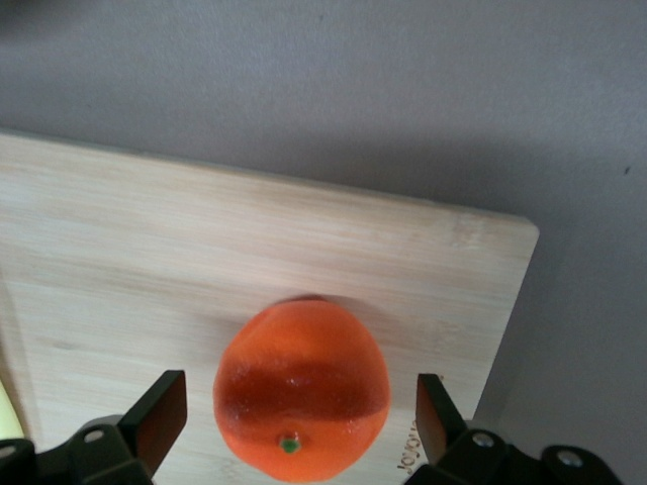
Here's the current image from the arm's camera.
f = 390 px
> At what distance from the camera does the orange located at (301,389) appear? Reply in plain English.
Along the camera's viewing axis, the orange located at (301,389) is 145 mm out.
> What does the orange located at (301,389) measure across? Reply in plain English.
The estimated width of the orange located at (301,389) is 73 mm.
